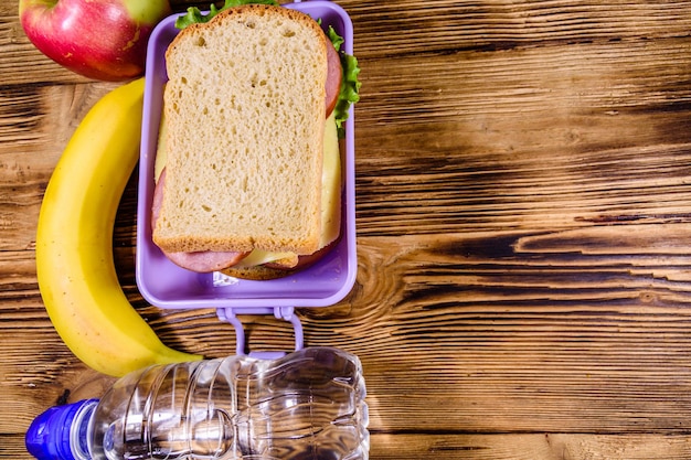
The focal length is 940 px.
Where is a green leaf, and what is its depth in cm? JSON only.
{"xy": [346, 83], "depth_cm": 55.0}
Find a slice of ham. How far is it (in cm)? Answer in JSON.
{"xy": [195, 257], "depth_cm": 54.7}
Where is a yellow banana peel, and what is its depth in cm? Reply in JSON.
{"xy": [92, 242], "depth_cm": 57.9}
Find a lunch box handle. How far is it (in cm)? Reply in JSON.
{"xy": [259, 310], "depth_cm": 59.1}
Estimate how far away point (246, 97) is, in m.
0.541
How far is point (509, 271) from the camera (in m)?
0.592
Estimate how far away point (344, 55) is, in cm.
55.2
